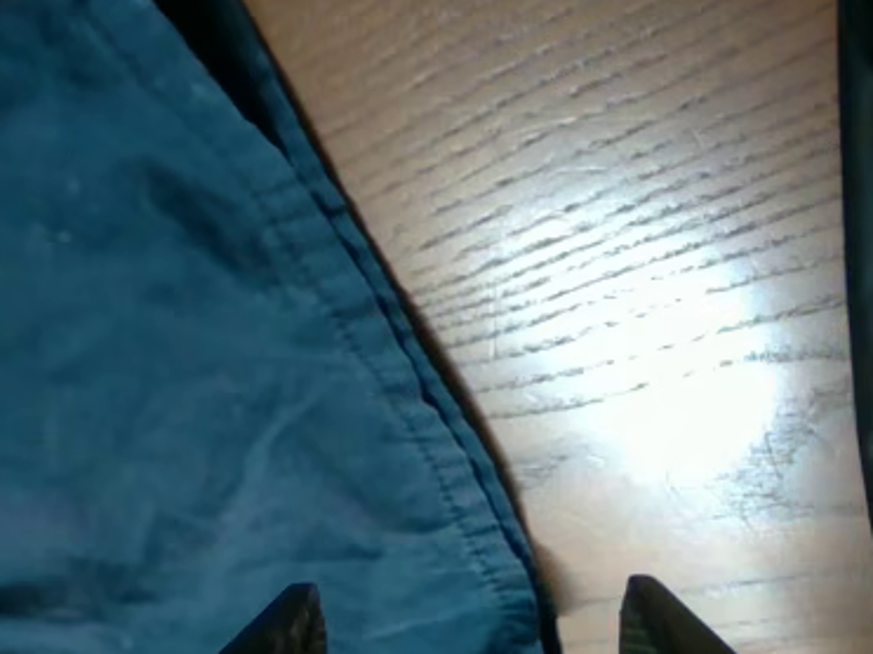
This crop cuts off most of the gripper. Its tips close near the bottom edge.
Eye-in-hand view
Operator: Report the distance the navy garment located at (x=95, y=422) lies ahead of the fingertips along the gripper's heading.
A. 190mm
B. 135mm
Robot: B
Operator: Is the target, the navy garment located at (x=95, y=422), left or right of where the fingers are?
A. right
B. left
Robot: B
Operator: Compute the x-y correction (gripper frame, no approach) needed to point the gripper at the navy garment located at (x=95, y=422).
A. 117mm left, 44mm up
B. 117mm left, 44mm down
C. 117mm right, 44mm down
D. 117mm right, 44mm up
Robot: B
